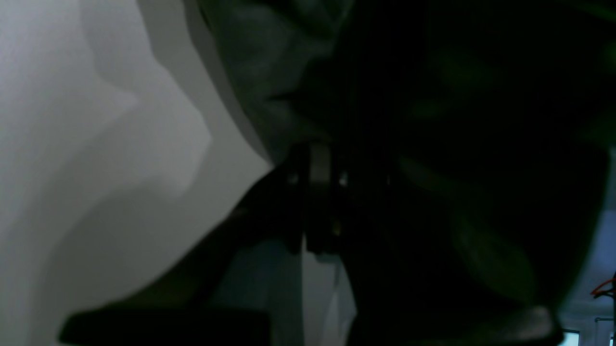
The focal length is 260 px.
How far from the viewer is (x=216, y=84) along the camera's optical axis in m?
0.093

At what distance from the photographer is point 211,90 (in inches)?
3.63

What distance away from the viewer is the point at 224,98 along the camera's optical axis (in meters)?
0.096

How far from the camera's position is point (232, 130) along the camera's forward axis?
9.8 cm

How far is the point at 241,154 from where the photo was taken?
10.1 cm

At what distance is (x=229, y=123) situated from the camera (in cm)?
9.8

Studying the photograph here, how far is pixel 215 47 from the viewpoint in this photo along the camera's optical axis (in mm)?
93

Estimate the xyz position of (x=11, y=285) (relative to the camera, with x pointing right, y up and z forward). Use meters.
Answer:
(-0.071, -0.026, 0.060)

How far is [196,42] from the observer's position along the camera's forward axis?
0.088 meters

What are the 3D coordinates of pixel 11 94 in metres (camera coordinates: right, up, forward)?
(-0.069, 0.019, 0.059)

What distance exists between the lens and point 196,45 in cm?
8.8

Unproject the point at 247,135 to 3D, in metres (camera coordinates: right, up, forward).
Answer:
(-0.026, 0.016, 0.103)
